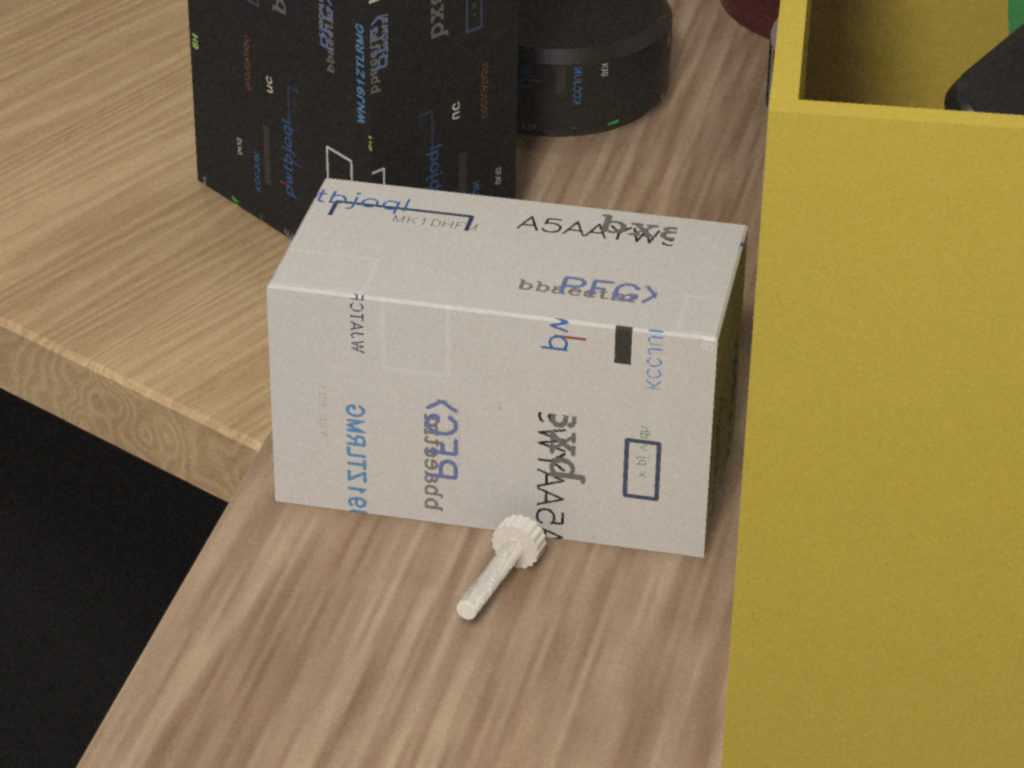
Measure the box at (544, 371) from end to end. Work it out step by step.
Actual size ≈ 13.8 cm
Endpoints: (269, 340), (736, 393)
Size in pixels = √((736 - 269)² + (393 - 340)²) = 470 px
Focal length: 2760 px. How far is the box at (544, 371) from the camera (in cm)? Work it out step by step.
Depth = focal length × actual size / size in pixels = 2760 × 13.8 / 470 = 81.0 cm
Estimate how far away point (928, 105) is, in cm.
94.9
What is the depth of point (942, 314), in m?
0.56
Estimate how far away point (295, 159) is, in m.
0.91
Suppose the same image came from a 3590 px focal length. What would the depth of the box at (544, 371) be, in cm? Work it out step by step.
Depth = focal length × actual size / size in pixels = 3590 × 13.8 / 470 = 105.4 cm
